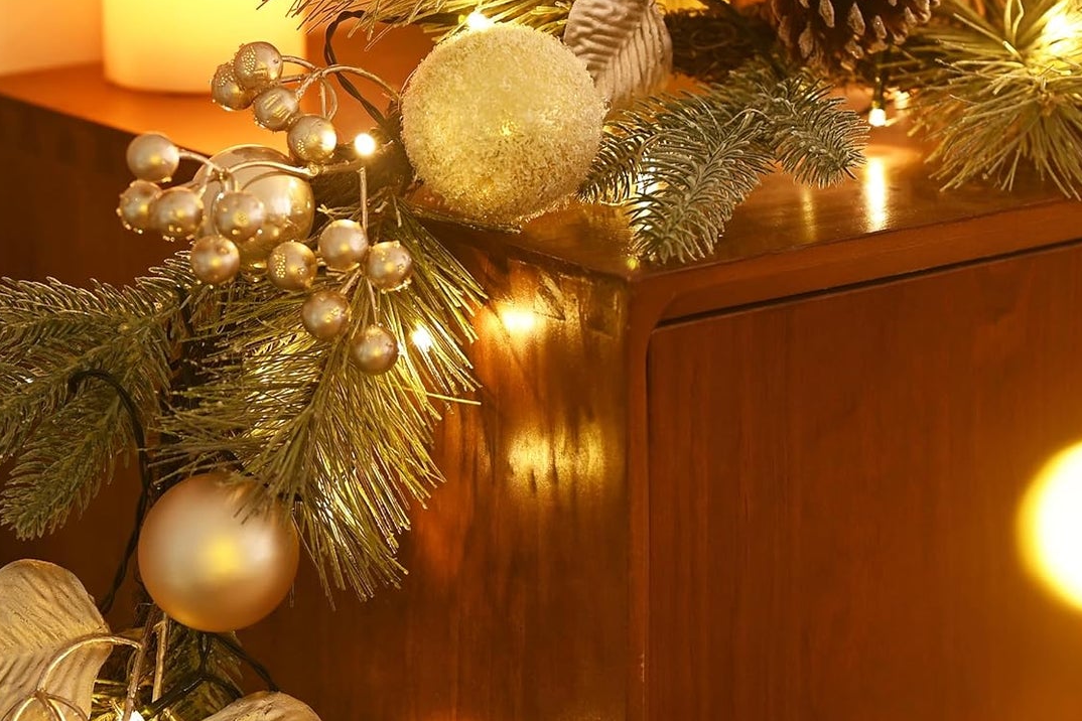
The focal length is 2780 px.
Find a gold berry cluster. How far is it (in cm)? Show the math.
Pixel: (275, 205)
Edge pixels: (212, 86), (395, 363)
Size in pixels = √((395 − 212)² + (363 − 86)²) = 332 px
True size ≈ 11.4 cm
Distance from the camera = focal length × true size ÷ size in pixels = 2780 × 11.4 ÷ 332 = 95.5 cm
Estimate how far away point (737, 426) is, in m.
0.965
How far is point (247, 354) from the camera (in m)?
1.007
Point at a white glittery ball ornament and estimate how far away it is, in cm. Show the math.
Pixel: (501, 124)
Edge pixels: (412, 161), (592, 85)
Size in pixels = √((592 − 412)² + (161 − 85)²) = 195 px
True size ≈ 6.8 cm
Distance from the camera = focal length × true size ÷ size in pixels = 2780 × 6.8 ÷ 195 = 96.9 cm
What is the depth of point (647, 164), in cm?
97.9
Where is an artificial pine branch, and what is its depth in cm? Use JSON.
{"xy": [0, 407], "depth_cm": 102.4}
